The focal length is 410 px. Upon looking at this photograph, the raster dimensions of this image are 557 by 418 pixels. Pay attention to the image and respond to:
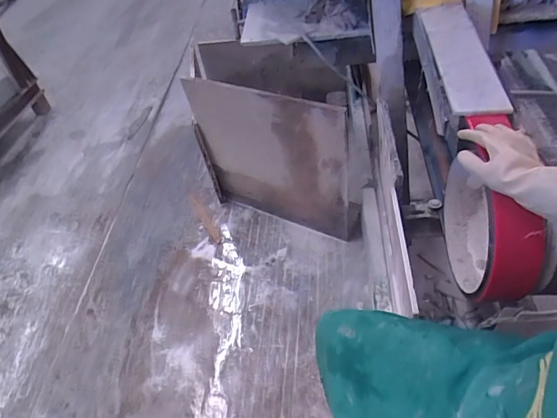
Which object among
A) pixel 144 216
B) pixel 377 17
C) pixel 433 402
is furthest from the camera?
pixel 144 216

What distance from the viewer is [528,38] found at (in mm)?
1074

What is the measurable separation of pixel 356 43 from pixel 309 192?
495 mm

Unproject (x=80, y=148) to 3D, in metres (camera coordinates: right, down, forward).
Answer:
(-0.965, -0.294, 1.992)

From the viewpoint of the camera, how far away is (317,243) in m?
1.50

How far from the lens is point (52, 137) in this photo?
2010 millimetres

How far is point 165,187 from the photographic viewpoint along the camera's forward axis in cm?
176.8

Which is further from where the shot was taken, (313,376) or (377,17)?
(313,376)

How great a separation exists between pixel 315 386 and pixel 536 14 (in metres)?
1.15

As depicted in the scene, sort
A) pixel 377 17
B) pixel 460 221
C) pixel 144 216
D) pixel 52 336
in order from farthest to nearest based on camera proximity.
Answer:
1. pixel 144 216
2. pixel 52 336
3. pixel 377 17
4. pixel 460 221

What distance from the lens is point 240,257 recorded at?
150.0 centimetres

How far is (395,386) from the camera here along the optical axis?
0.57 metres

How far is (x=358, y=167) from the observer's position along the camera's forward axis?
1.49m

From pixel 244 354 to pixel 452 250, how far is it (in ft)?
2.35

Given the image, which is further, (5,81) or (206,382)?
(5,81)

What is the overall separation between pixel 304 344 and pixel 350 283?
10.53 inches

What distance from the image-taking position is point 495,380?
0.45 m

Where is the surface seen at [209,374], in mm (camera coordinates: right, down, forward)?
(-208, 497, 1237)

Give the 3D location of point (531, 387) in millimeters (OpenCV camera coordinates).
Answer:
(219, 155, 359)

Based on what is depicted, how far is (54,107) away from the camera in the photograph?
208.2 centimetres

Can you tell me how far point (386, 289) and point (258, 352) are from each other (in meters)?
0.44

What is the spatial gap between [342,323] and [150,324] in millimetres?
889

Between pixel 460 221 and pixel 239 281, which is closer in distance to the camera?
pixel 460 221
